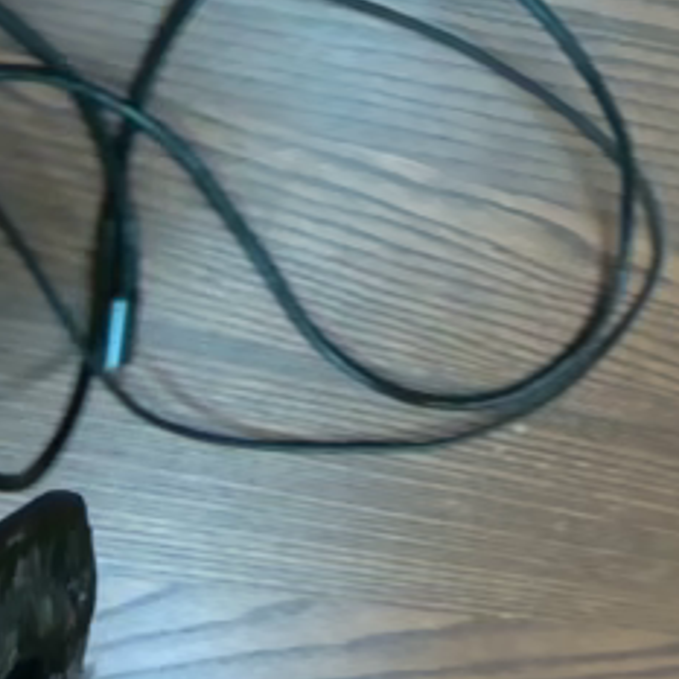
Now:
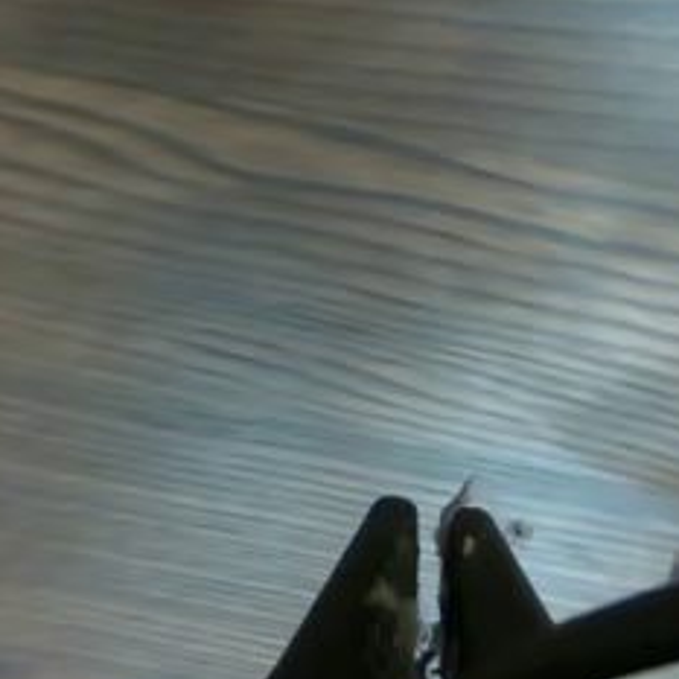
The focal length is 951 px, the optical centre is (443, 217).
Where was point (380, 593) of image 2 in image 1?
on the gripper
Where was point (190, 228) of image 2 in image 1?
out of view
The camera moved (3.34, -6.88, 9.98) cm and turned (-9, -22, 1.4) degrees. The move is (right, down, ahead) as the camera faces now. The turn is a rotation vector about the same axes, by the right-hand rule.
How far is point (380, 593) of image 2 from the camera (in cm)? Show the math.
Same point in image 1: it moves with the camera, so can't triangulate
Depth by eye ~ 7.2 cm
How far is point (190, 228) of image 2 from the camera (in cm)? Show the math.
Same point in image 1: out of view, so can't triangulate
Depth by eye ~ 20.5 cm
